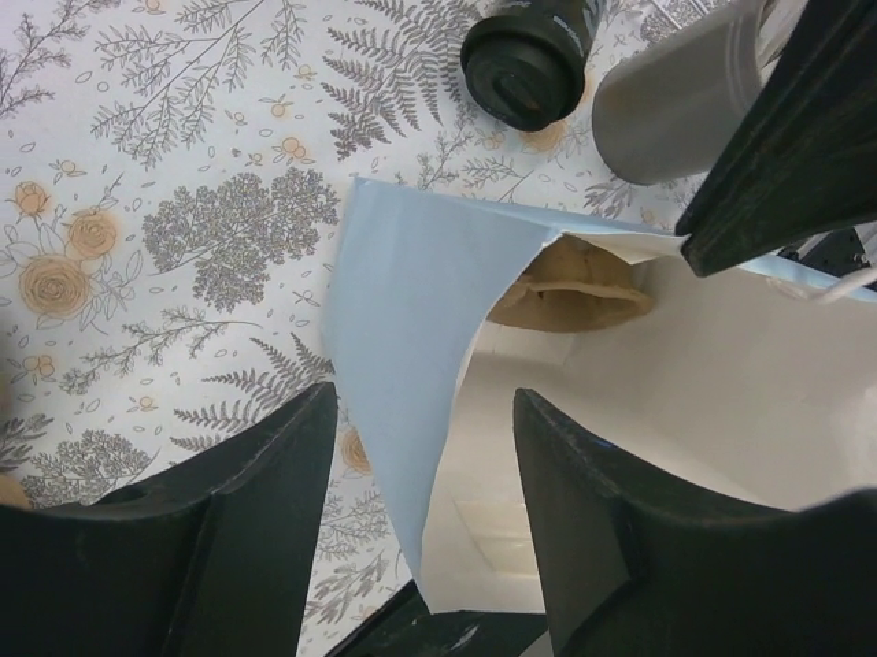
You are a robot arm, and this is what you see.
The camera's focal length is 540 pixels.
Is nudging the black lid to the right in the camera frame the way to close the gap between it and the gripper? No
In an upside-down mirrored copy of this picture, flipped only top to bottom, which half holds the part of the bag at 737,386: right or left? Right
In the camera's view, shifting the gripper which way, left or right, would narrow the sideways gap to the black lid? Right
